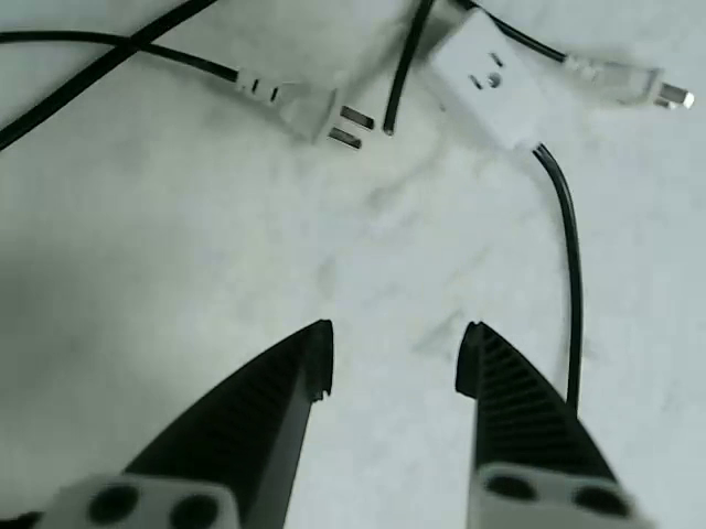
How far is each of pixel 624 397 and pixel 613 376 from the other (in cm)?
1.3

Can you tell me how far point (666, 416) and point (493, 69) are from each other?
18.8cm

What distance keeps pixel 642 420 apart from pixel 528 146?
0.487ft

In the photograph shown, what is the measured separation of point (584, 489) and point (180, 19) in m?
0.190

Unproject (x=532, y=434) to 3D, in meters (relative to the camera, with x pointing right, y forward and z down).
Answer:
(0.031, 0.090, 0.031)

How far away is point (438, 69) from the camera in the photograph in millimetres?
183

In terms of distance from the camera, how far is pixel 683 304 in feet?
0.775

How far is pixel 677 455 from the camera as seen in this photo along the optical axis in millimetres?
250

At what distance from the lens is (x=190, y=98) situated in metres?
0.186

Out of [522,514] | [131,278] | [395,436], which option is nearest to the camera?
[522,514]

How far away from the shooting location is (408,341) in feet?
0.707

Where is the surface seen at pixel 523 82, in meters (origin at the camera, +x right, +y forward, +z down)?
(0.060, 0.188, -0.069)

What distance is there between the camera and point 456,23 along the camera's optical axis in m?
0.199

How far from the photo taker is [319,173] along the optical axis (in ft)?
0.650

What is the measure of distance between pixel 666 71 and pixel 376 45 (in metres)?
0.129

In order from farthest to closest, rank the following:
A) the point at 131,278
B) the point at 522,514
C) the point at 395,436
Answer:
the point at 395,436 → the point at 131,278 → the point at 522,514

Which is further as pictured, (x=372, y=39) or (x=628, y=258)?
(x=628, y=258)

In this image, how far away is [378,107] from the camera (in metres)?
0.199

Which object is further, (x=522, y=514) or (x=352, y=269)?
(x=352, y=269)

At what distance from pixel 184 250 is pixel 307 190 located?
0.053 m

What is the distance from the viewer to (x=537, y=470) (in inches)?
3.18

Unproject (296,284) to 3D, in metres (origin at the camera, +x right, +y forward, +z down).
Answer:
(-0.027, 0.203, 0.008)

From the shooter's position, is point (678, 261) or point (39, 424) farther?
point (678, 261)
